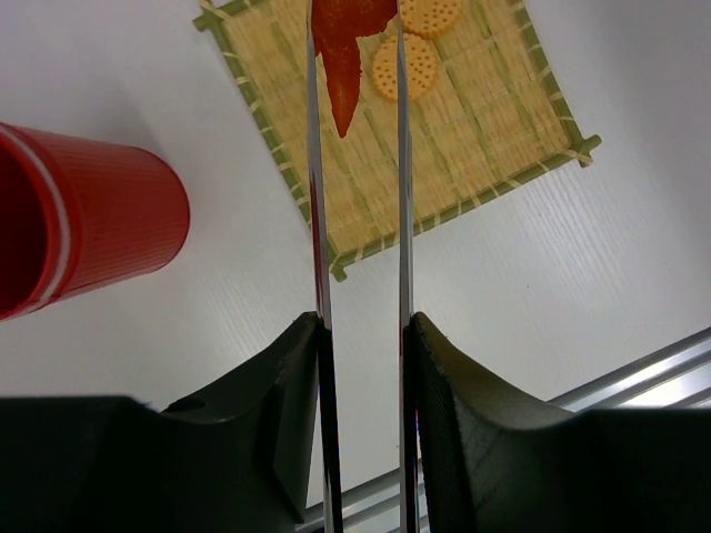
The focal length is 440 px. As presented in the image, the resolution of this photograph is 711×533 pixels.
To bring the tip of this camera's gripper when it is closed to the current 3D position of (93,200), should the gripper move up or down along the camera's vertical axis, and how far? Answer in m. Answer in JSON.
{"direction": "up", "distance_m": 0.056}

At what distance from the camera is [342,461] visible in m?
0.38

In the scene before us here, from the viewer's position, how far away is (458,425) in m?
0.07

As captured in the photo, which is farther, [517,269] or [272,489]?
[517,269]

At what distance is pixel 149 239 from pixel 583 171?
32.2 centimetres

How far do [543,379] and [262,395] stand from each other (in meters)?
0.34

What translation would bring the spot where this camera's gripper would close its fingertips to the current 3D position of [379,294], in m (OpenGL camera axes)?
(0.014, -0.003, -0.206)

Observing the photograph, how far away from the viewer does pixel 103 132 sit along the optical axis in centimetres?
34.5

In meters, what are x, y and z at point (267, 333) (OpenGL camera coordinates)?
(-0.079, -0.056, -0.366)

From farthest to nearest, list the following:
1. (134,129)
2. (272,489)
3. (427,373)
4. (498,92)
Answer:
1. (134,129)
2. (498,92)
3. (427,373)
4. (272,489)

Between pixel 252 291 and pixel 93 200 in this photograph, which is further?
pixel 252 291

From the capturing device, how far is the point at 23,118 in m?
0.35

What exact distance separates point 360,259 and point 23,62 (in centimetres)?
30.8

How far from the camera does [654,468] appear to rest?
31 millimetres

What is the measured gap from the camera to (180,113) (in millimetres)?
339

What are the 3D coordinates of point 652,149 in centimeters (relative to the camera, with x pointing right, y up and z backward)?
(22.1, 8.9, -32.6)

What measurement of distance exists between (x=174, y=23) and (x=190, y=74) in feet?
0.13

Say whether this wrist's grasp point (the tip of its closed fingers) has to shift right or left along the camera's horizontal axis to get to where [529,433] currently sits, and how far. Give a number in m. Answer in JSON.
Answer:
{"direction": "right", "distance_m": 0.016}

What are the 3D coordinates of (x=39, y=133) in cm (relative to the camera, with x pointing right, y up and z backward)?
(-17.1, 7.1, -22.8)

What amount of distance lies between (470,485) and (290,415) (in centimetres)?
4.0

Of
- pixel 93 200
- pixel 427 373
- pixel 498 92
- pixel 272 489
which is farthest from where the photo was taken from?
pixel 498 92

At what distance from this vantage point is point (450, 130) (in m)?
0.33

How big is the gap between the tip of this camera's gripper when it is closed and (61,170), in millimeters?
183

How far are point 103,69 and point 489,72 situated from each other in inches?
11.71

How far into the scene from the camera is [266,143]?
0.34 metres

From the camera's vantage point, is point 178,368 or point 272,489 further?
point 178,368

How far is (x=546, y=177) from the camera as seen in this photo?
0.33m
